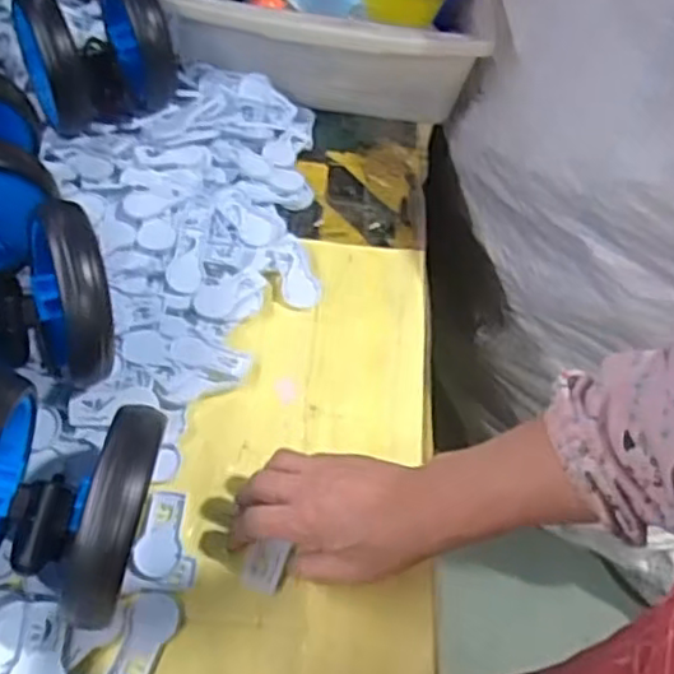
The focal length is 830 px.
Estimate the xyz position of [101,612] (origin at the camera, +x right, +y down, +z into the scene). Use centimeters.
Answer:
(-13.7, 15.9, 48.1)

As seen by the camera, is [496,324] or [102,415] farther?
[496,324]

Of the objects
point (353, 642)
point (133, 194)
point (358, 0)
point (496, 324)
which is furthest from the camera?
point (496, 324)

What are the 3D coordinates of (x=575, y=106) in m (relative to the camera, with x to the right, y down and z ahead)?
(0.201, -0.195, 0.703)

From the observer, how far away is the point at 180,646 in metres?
0.55

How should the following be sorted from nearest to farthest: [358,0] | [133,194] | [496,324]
[133,194] → [358,0] → [496,324]

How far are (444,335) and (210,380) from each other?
1.825ft

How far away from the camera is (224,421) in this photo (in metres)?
0.65

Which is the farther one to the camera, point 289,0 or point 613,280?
point 289,0

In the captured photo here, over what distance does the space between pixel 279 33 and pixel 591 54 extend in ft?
0.95

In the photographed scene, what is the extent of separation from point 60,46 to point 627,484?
58.4 cm

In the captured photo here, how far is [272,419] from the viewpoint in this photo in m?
0.65

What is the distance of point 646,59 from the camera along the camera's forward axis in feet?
2.04

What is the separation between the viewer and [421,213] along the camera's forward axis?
0.81 m

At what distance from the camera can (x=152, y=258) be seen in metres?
0.70

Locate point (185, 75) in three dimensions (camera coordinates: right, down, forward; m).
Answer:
(-0.160, -0.276, 0.852)

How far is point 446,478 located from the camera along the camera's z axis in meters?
0.51

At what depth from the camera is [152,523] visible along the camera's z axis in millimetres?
589

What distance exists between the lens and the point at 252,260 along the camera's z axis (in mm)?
727

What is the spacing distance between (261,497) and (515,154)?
0.43 m

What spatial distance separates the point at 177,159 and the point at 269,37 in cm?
14.9

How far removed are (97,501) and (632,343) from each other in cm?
54.6

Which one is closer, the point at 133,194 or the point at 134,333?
the point at 134,333
